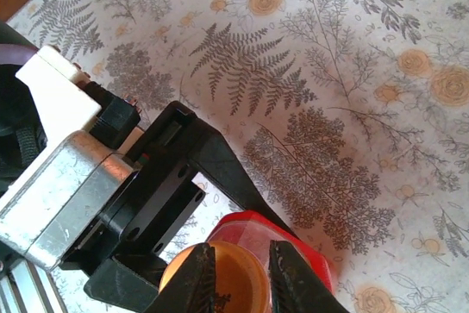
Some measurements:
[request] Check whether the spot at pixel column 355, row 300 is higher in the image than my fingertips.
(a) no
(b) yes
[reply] (a)
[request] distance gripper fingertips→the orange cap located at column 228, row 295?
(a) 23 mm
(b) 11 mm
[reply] (b)
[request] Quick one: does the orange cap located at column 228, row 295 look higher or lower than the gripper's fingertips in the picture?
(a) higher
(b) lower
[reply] (b)
